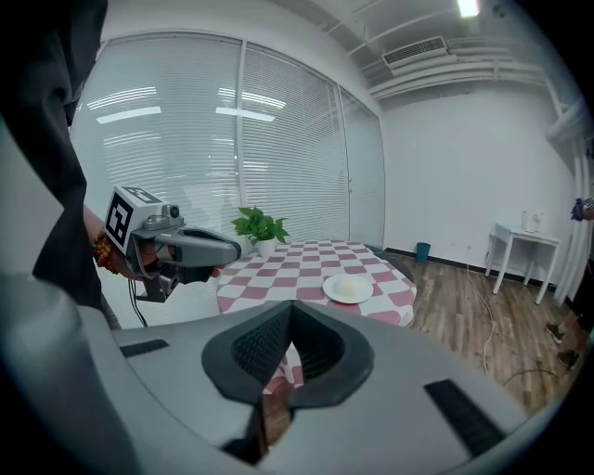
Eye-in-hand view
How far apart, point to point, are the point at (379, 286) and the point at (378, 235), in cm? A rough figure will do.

191 cm

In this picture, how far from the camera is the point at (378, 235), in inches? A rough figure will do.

78 in

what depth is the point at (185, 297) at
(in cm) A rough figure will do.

69 cm

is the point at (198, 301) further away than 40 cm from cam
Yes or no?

yes

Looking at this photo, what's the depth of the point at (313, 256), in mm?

698 mm

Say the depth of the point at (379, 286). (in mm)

385 mm

